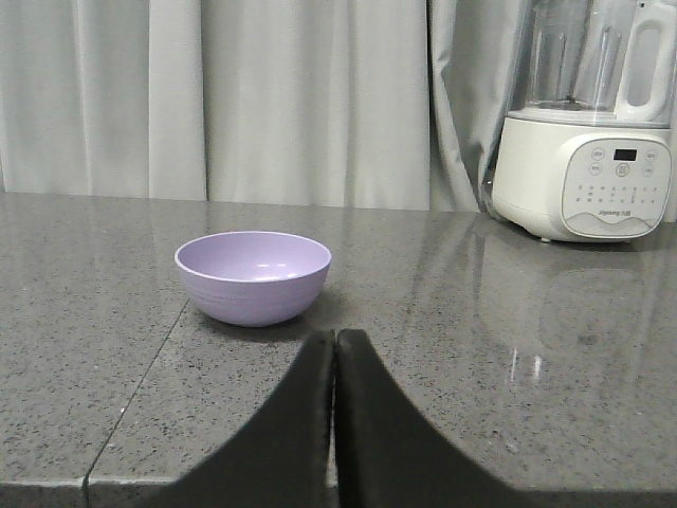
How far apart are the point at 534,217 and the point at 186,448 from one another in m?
0.581

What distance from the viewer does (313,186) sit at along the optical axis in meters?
0.901

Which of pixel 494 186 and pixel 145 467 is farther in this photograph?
pixel 494 186

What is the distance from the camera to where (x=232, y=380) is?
0.373 meters

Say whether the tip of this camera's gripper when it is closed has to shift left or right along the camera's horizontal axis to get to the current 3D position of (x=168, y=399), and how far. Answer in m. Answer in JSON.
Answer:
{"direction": "left", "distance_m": 0.111}

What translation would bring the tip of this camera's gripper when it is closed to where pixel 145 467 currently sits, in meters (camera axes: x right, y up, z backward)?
(-0.104, -0.095, -0.169)

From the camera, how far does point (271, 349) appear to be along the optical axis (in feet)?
1.366

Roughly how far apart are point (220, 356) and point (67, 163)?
628 mm

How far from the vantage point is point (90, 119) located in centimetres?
84.1

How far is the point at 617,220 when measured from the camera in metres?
0.706

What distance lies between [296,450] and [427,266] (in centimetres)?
56.9

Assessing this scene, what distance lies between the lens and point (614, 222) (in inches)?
27.83

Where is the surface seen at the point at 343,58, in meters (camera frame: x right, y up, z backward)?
(0.009, 0.289, -0.856)

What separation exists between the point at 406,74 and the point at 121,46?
44.7 centimetres

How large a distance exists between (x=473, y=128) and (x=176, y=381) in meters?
0.709

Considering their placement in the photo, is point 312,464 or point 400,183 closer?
point 312,464

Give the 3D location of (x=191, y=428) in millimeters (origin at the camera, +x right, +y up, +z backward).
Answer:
(-88, -116, -323)

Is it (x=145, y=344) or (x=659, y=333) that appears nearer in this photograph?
(x=145, y=344)

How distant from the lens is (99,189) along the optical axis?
2.888 ft

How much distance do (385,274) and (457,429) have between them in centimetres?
27.0

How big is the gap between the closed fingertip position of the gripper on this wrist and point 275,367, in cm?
28.4

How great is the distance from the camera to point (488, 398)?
1.215 ft

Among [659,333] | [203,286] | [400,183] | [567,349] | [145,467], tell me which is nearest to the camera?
[145,467]

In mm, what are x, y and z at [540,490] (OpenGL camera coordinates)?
(111, -139, -291)

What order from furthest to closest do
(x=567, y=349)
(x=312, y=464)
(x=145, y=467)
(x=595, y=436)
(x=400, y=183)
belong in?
(x=400, y=183), (x=567, y=349), (x=595, y=436), (x=145, y=467), (x=312, y=464)

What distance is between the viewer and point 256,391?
14.30 inches

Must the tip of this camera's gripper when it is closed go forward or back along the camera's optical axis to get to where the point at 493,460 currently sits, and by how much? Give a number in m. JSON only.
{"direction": "forward", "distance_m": 0.189}
